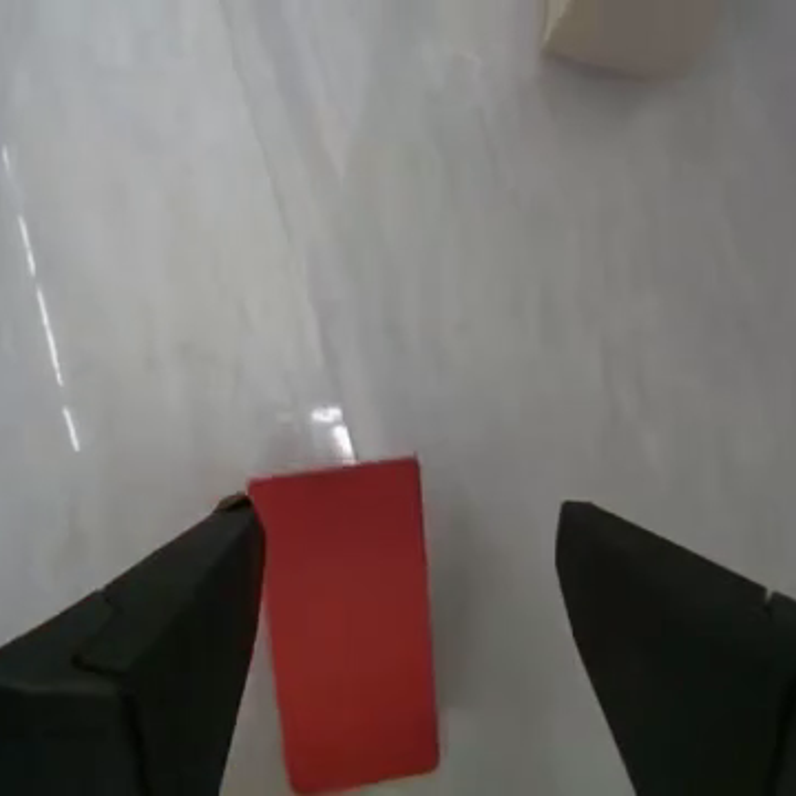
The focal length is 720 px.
how far to the tan block seen at x=635, y=36 from the fingertips
Approximately 118 millimetres.

